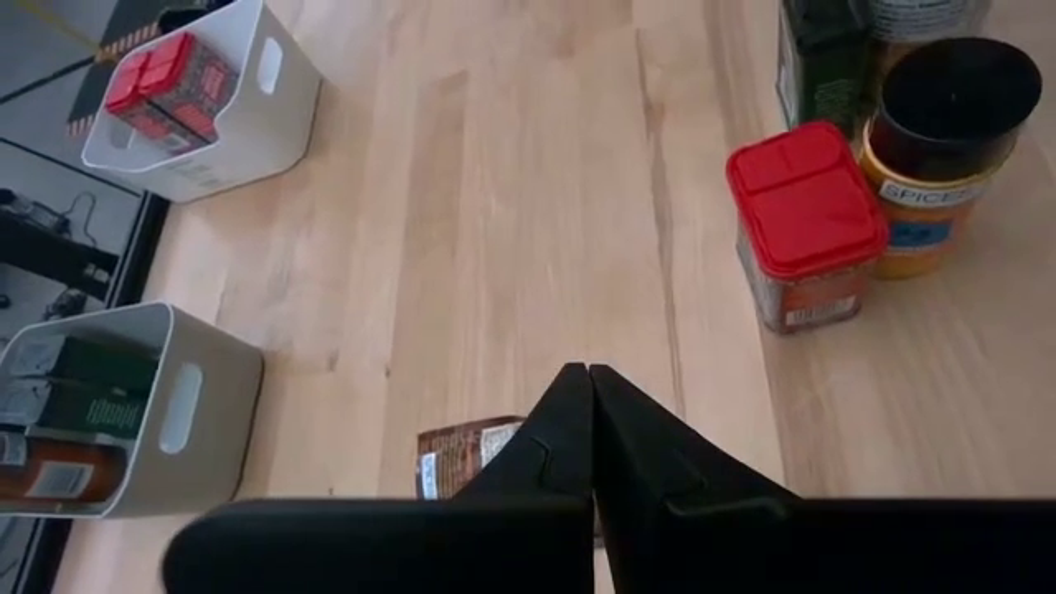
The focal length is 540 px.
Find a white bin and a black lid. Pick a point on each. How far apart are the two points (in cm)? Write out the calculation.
White bin: pixel (266, 116), depth ≈ 44.8 cm
Black lid: pixel (962, 88), depth ≈ 17.6 cm
Gap across the image ≈ 37.8 cm
Depth gap = 44.8 − 17.6 = 27.2 cm
Straight-line distance = √(gap across the image² + depth gap²) = √(37.8² + 27.2²) = 46.6 cm
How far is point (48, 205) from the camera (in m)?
2.540
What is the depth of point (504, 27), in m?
0.448
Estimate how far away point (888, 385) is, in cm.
24.9
